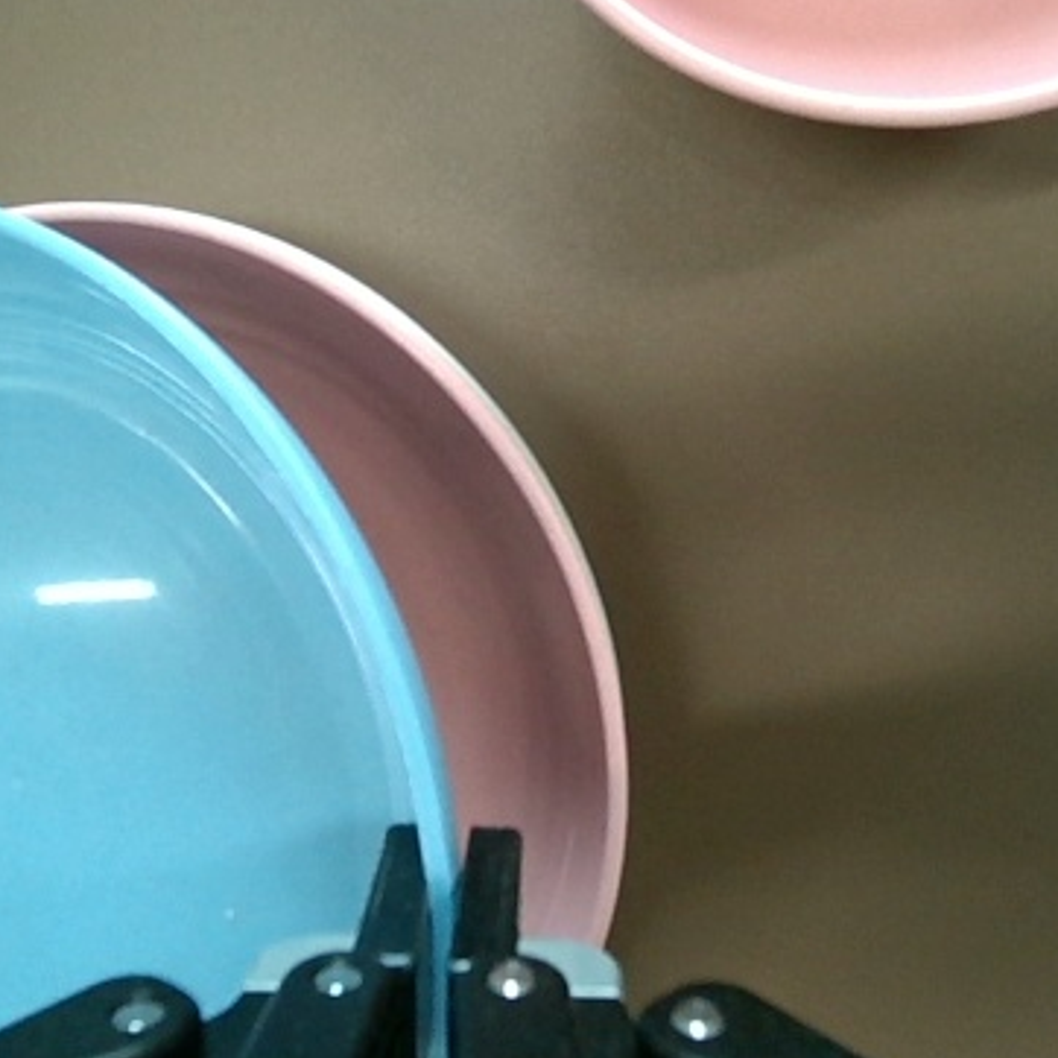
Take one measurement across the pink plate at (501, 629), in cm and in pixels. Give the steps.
True size: about 13.6 cm
Edge pixels: (191, 214), (626, 830)
Size in the image = sqrt((626 - 191)^2 + (830 - 214)^2) = 754 px
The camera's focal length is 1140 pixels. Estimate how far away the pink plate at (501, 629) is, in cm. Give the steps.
Distance = focal length * true size / size in the image = 1140 * 13.6 / 754 = 20.6 cm
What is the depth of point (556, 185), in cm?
21.7
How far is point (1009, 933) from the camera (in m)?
0.221
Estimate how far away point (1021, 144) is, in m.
0.203
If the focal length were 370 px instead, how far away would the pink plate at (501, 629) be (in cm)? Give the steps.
Distance = focal length * true size / size in the image = 370 * 13.6 / 754 = 6.7 cm
